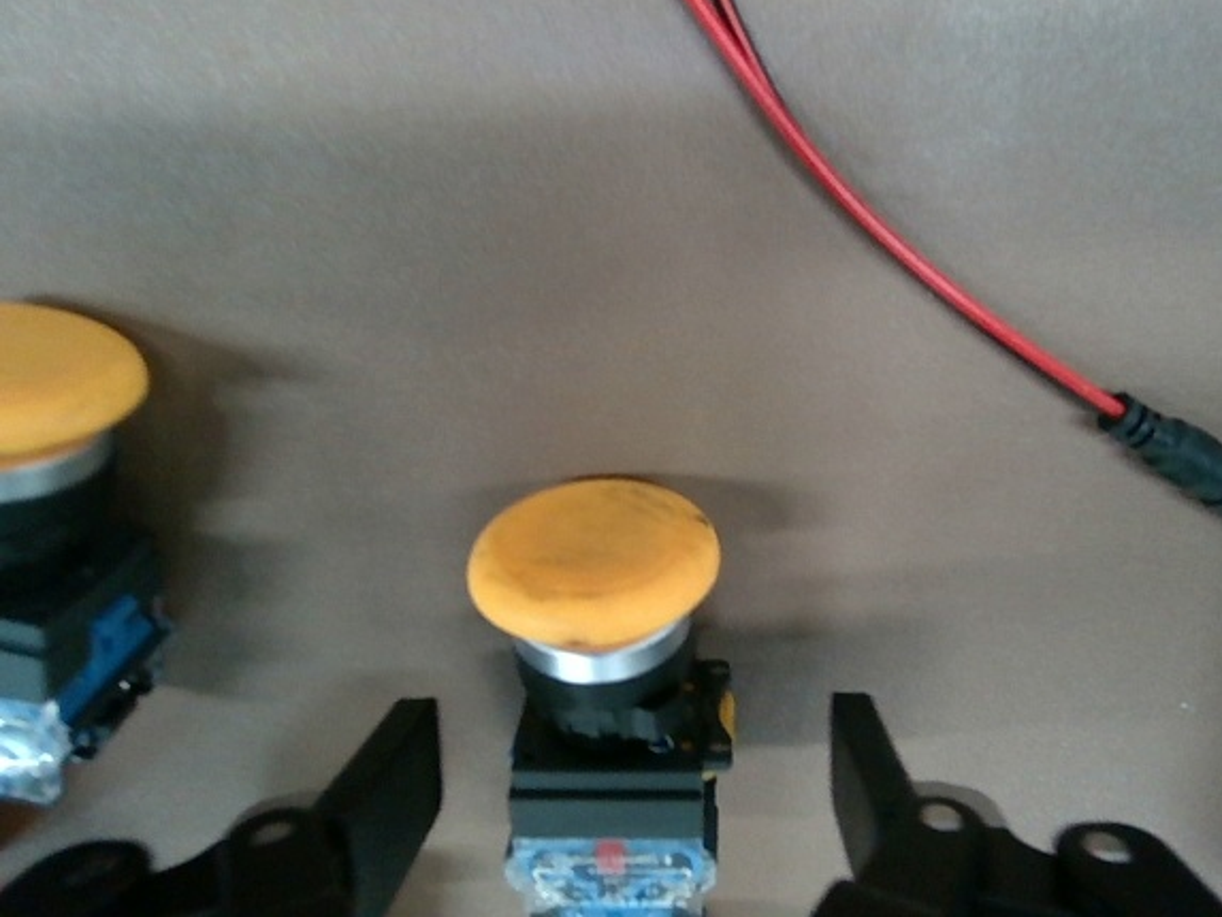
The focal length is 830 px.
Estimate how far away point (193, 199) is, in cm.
12.8
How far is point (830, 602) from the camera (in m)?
0.154
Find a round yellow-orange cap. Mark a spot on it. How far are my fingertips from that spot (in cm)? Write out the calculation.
Where the fingertips would meet: pixel (637, 727), depth ~ 16.4 cm
Round yellow-orange cap: pixel (593, 564), depth ~ 12.7 cm
Ahead = object depth - fingertip depth = 12.7 - 16.4 = -3.7 cm
Right of the fingertips ~ -0.4 cm
Down from the fingertips ~ -3.9 cm
Straight-line distance = sqrt(ahead**2 + right**2 + down**2) = sqrt((-3.7)**2 + (-0.4)**2 + (-3.9)**2) = 5.4 cm
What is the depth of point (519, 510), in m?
0.138
